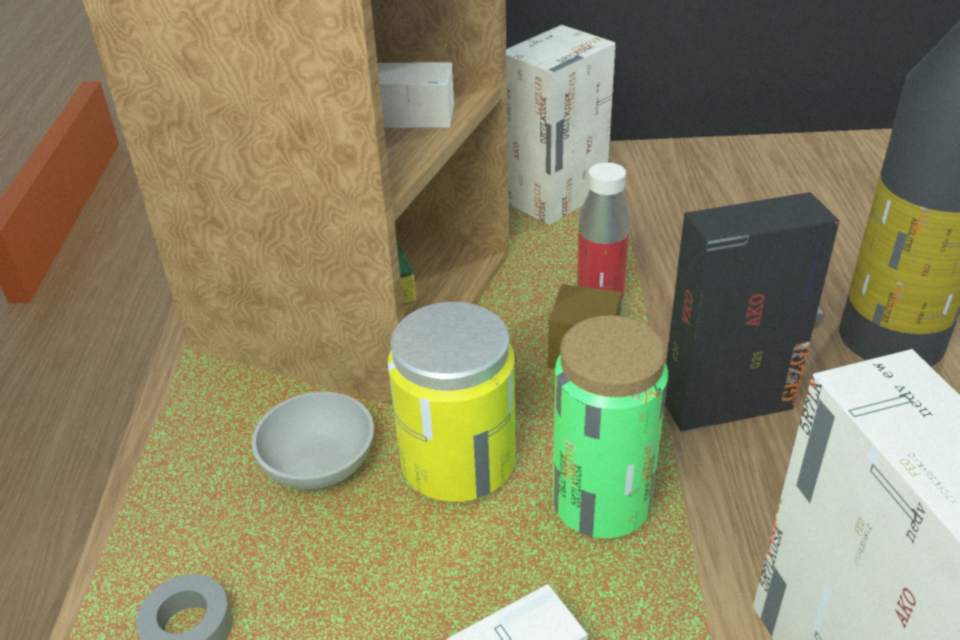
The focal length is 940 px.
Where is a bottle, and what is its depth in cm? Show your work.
Pixel: (604, 231)
Edges: (600, 288), (608, 163)
Size in pixels = √((608 - 600)² + (288 - 163)²) = 125 px
Real size ≈ 11.0 cm
Depth = focal length × real size / size in pixels = 940 × 11.0 / 125 = 82.7 cm
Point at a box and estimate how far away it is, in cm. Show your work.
Pixel: (557, 119)
Edges: (560, 26), (560, 218)
Size in pixels = 218 - 26 = 192 px
Real size ≈ 19.2 cm
Depth = focal length × real size / size in pixels = 940 × 19.2 / 192 = 94.0 cm
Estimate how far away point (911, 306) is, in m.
0.742
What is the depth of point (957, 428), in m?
0.448
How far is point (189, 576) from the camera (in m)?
0.620
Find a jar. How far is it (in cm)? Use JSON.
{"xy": [453, 400], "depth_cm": 61.7}
